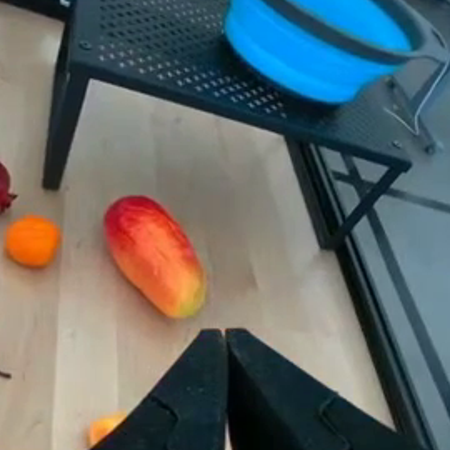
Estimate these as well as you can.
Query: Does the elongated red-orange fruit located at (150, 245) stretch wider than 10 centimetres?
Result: nope
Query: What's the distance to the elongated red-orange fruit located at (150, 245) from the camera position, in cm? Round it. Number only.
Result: 43
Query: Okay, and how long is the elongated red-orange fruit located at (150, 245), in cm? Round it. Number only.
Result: 11
